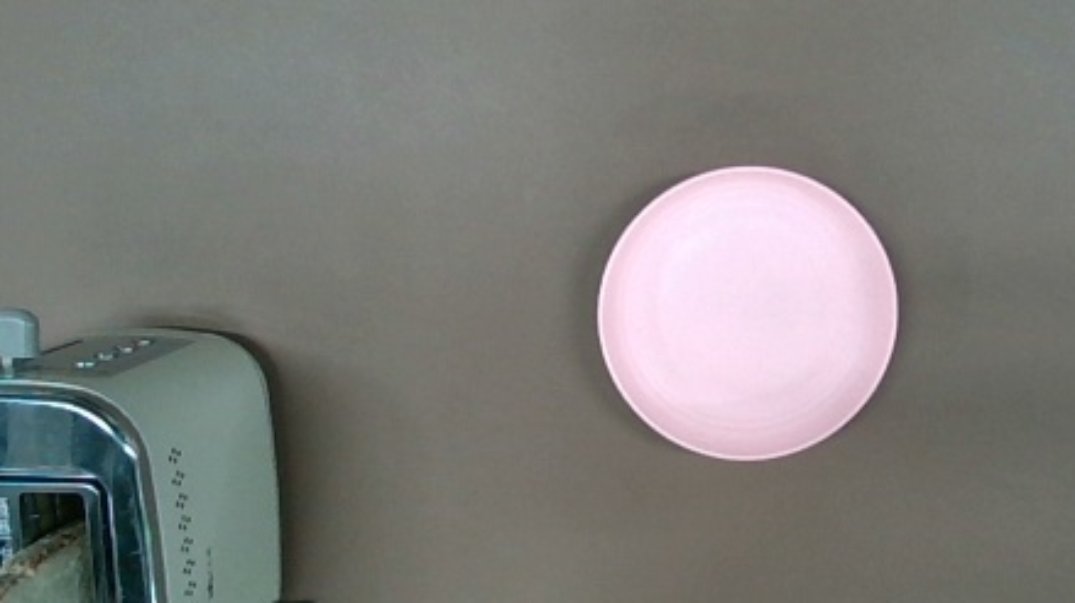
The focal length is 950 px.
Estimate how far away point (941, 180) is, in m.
0.645
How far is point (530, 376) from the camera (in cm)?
66.5
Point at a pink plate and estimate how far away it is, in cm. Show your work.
Position in the image: (748, 312)
Opposite edges: (598, 313), (899, 313)
Size in pixels = 899 - 598 = 301 px
Real size: about 20.3 cm
Depth = focal length * real size / size in pixels = 950 * 20.3 / 301 = 64.1 cm
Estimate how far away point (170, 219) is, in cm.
64.5
